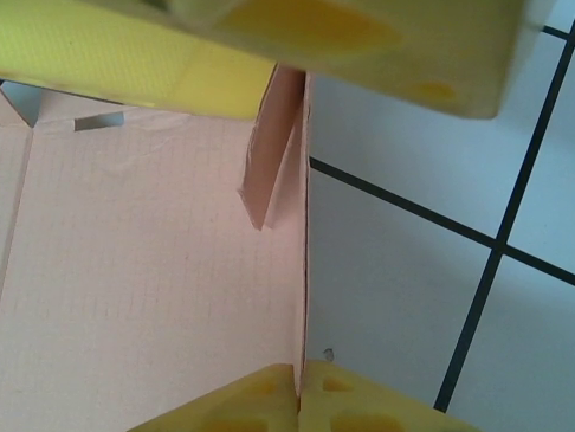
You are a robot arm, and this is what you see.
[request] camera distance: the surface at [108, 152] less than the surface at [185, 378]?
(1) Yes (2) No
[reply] (2) No
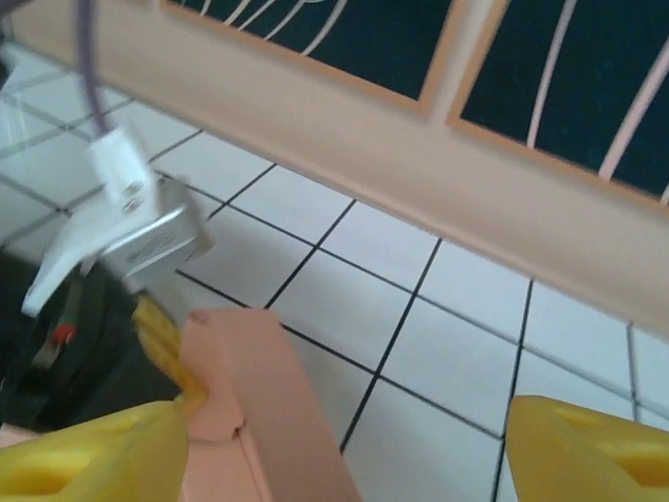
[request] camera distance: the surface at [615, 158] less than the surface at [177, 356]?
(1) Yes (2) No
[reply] (2) No
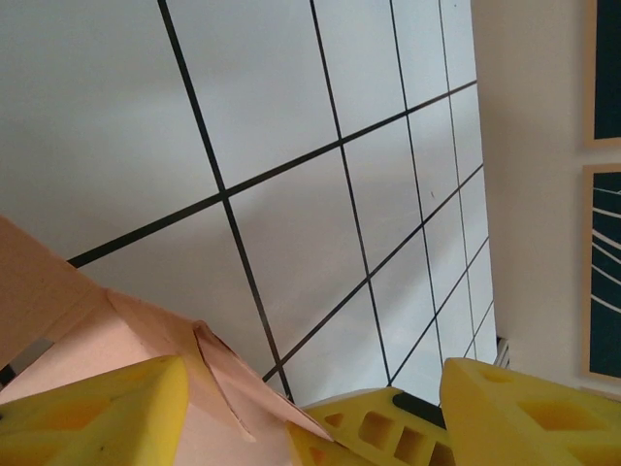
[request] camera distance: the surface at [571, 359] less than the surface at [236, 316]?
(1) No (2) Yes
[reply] (1) No
